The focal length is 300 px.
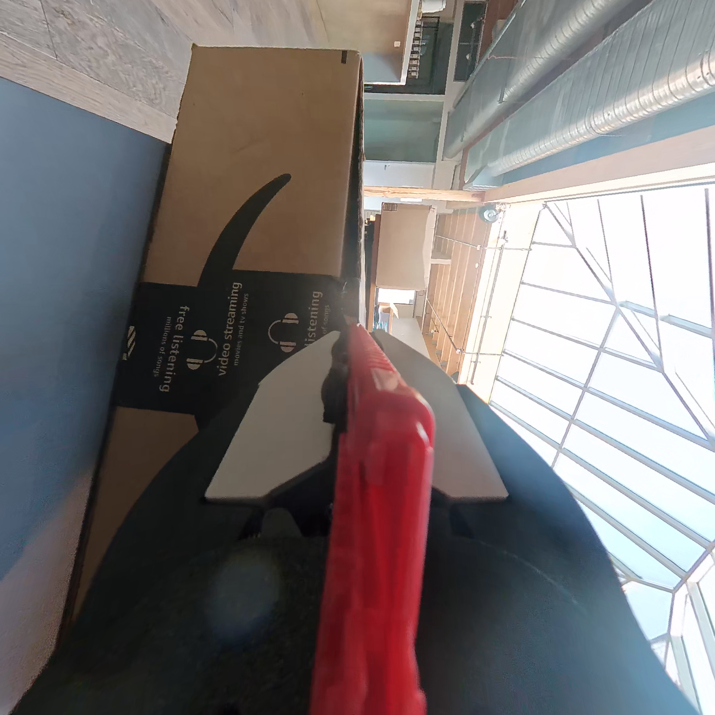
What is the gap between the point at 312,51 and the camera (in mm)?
219

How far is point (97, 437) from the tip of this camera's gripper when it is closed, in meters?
0.16

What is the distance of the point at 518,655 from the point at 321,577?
29mm

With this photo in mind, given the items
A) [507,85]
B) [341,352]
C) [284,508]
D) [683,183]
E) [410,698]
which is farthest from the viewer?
[507,85]

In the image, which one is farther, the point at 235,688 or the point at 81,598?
the point at 81,598

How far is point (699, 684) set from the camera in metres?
4.19

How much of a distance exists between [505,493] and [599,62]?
3959 mm

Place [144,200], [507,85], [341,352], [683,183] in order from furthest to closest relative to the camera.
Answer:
[507,85] > [683,183] > [144,200] > [341,352]

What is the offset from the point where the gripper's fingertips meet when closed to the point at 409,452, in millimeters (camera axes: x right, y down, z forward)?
(10, 26, -92)

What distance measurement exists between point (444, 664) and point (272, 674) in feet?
0.07

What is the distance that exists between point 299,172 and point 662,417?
681.2 cm

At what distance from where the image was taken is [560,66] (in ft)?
12.08

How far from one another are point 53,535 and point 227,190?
21.5 cm

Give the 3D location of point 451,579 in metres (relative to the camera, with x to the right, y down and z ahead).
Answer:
(0.015, 0.035, 0.048)

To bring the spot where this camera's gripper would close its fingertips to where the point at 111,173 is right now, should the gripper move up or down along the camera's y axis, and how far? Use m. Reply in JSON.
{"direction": "up", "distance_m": 0.092}

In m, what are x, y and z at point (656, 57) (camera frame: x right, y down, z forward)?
(1.930, -1.938, 1.938)

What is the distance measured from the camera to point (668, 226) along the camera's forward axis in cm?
395.9

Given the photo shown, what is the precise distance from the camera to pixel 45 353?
0.457 ft

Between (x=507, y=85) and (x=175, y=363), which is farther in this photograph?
(x=507, y=85)

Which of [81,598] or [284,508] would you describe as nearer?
[284,508]

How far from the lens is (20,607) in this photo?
13.7 cm

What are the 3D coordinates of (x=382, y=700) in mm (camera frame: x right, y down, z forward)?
(3, 42, 37)

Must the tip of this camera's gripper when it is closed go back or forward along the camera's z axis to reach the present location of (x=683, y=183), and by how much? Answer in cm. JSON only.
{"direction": "forward", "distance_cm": 240.6}

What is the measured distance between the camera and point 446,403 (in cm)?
8.7

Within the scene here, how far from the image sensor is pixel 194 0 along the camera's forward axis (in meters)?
1.31

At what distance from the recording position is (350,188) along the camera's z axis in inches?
7.98

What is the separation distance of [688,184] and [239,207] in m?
3.91
